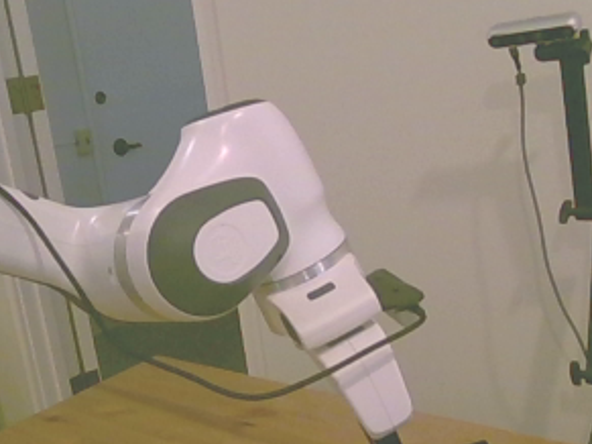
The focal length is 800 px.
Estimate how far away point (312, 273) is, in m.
0.595
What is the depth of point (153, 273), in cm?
52.3
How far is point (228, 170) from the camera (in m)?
0.560
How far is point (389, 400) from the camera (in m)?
0.564
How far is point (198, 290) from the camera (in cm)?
52.6
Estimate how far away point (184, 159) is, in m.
0.566
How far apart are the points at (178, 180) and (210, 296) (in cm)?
8.6
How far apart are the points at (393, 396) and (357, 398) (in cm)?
2.7
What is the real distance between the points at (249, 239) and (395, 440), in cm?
23.6
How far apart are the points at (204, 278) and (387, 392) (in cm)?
15.5
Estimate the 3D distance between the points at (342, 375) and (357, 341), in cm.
2.7
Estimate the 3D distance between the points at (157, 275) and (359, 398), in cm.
16.6
